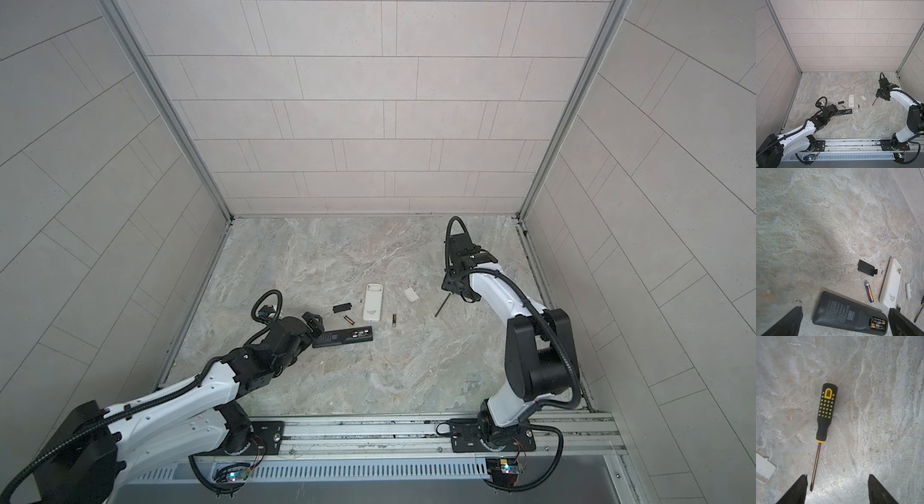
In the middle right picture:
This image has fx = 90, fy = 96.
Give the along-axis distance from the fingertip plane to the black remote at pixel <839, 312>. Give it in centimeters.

4.1

